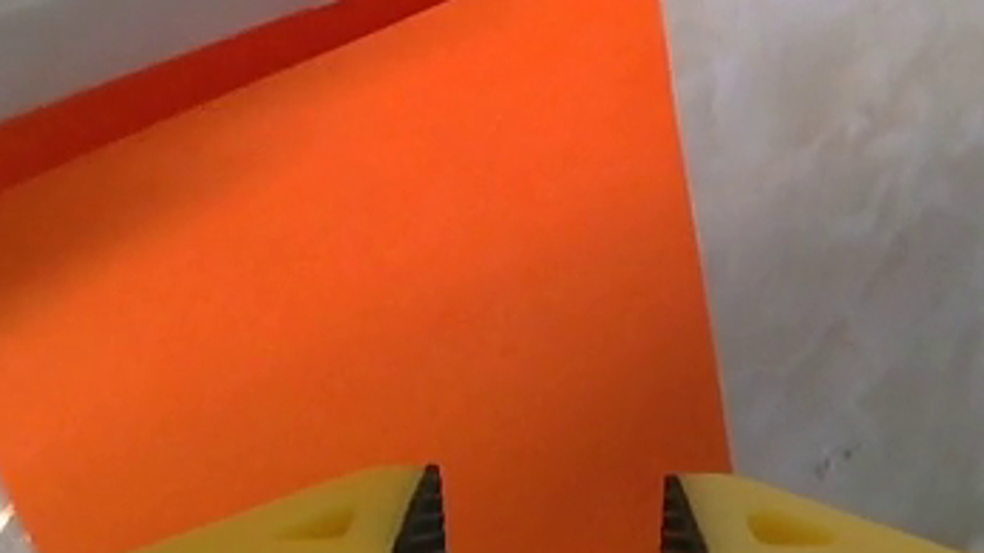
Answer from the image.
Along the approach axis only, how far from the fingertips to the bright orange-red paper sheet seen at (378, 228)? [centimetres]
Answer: approximately 5.1 centimeters
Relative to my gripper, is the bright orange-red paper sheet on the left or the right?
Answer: left
